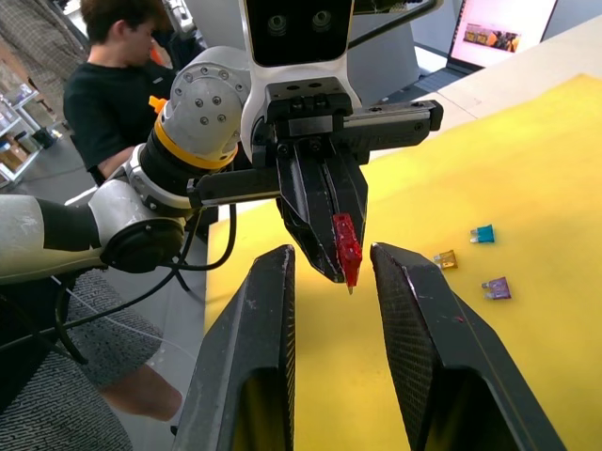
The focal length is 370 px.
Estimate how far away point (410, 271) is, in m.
0.076
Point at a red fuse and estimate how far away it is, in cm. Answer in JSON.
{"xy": [346, 248], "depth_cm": 10.7}
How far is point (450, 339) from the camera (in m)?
0.062
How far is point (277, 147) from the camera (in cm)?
15.8
